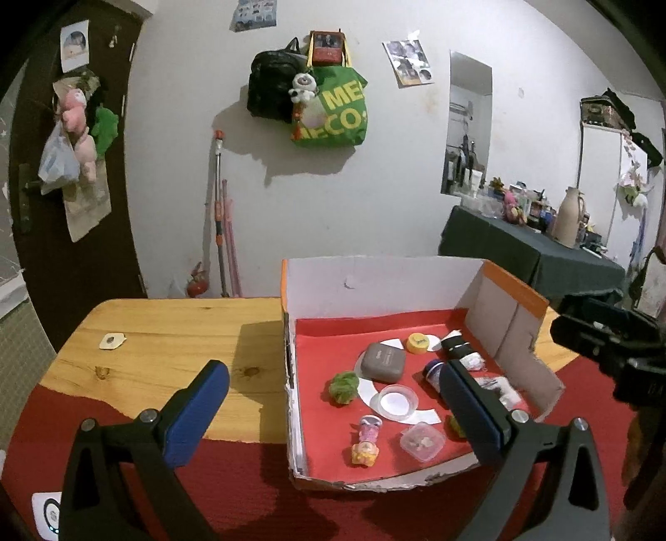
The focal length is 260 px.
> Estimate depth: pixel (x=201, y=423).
0.073 metres.
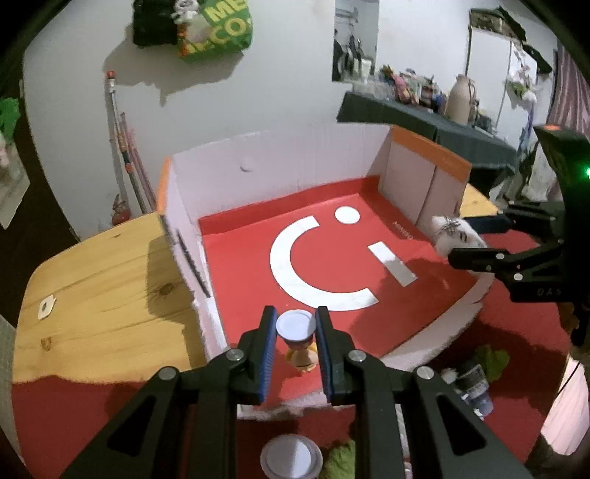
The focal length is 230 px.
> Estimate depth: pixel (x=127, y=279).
0.208 metres.
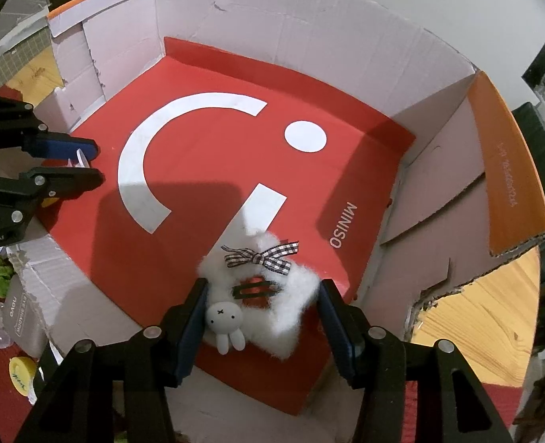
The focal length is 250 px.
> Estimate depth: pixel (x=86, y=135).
0.145 metres.
